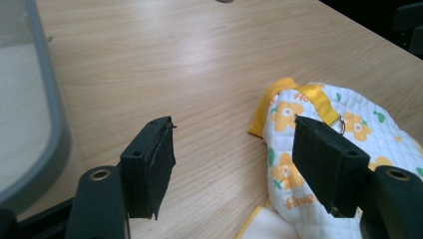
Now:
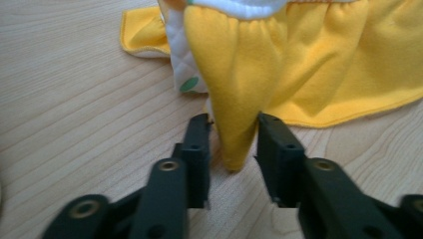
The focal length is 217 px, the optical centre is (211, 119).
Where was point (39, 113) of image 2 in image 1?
[110, 147]
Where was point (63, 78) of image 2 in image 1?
[126, 126]
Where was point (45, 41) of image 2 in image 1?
[116, 98]
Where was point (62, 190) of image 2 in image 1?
hidden
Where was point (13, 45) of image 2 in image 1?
[96, 99]
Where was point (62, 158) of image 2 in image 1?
hidden
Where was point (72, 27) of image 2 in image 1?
[133, 91]
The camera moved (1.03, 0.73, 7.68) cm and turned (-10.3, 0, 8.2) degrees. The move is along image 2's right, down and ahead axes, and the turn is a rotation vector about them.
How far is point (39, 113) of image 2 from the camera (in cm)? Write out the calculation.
Match in image 1: (110, 147)
Lens distortion: small
Without the rotation = (110, 147) rotated by (10.3, 0, -8.2) degrees = (113, 122)
Parallax in x = 113 - 39 = 74 px
Pixels from centre = 113 - 211 = -98 px
Depth = (focal length × move right - pixels from centre × move ahead) / parallax = (217 × 1.03 - (-98) × 7.68) / 74 = (223.51 - (-752.64)) / 74 = 976.15 / 74 = 13.2 cm
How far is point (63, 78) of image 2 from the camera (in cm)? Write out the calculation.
Match in image 1: (126, 126)
Lens distortion: small
Without the rotation = (126, 126) rotated by (10.3, 0, -8.2) degrees = (125, 99)
Parallax in x = 125 - 63 = 62 px
Pixels from centre = 125 - 211 = -86 px
Depth = (focal length × move right - pixels from centre × move ahead) / parallax = (217 × 1.03 - (-86) × 7.68) / 62 = (223.51 - (-660.48)) / 62 = 883.99 / 62 = 14.3 cm
